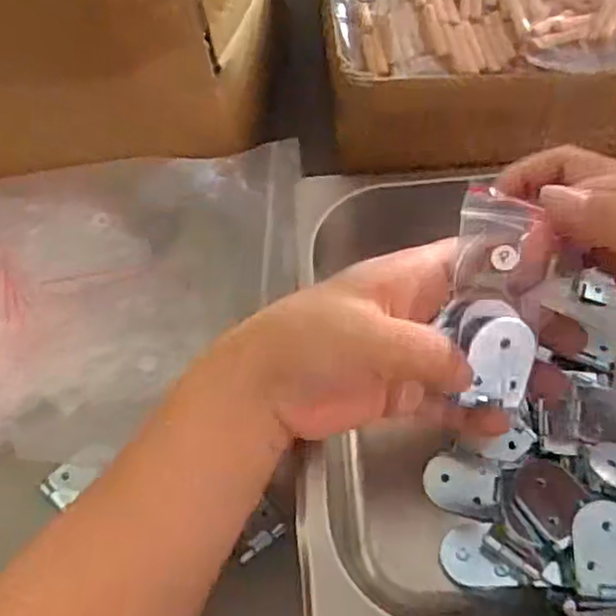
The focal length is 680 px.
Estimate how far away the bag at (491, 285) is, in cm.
29.3
